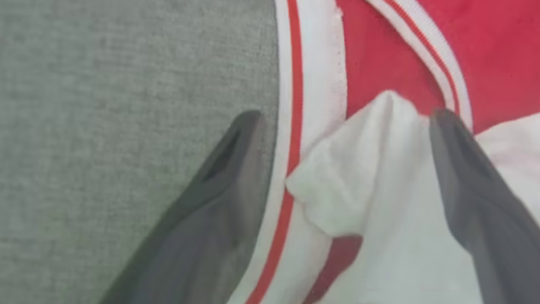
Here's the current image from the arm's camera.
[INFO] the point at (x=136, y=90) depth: 142 mm
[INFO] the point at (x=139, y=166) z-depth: 141 mm
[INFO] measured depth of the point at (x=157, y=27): 144 mm
